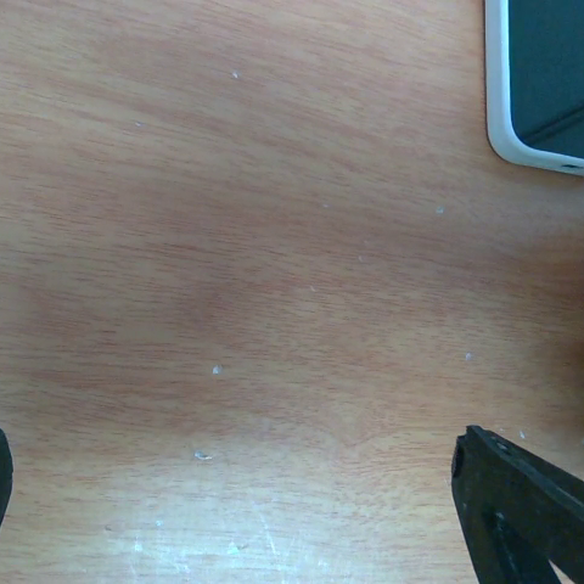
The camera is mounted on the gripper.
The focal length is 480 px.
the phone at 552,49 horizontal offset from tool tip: Right by 0.140 m
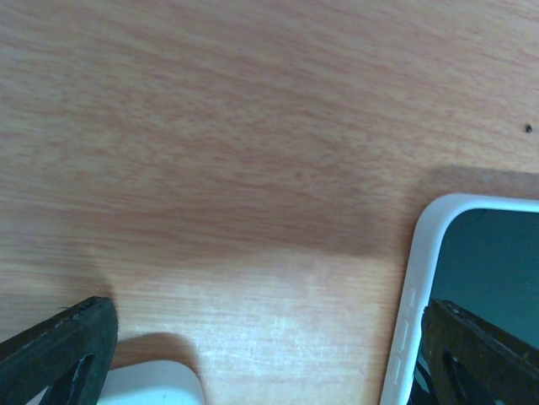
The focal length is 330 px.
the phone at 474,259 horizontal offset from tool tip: Right by 0.070 m
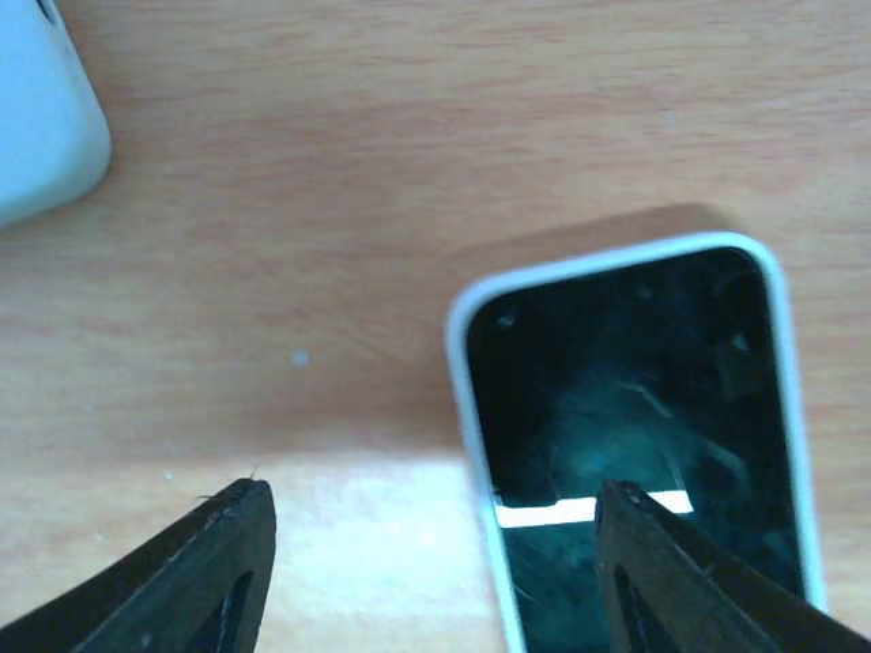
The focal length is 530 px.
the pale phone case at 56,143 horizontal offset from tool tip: Left by 0.077 m
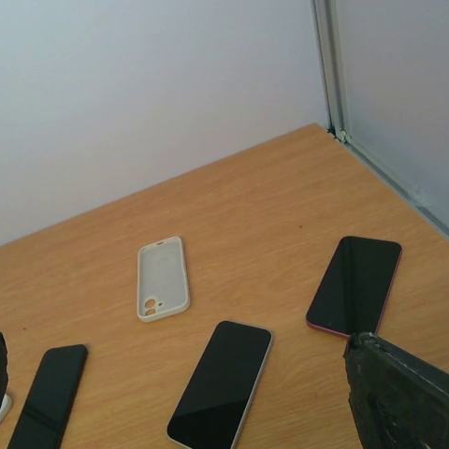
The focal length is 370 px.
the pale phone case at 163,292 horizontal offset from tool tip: Left by 0.017 m
